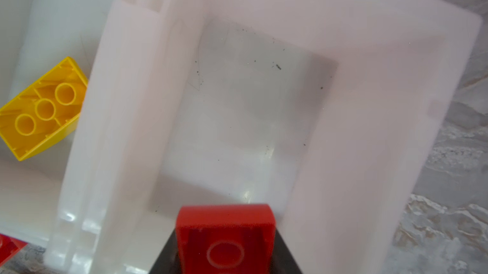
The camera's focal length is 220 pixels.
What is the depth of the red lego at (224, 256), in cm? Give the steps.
True size ≈ 3.1 cm
Edge pixels: (178, 256), (271, 256)
Size in pixels = 271 - 178 = 93 px
Distance from the camera = focal length · true size / size in pixels = 220 · 3.1 / 93 = 7.3 cm
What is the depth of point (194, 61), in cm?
15.6
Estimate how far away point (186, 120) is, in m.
0.159
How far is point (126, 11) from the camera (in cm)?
7.8
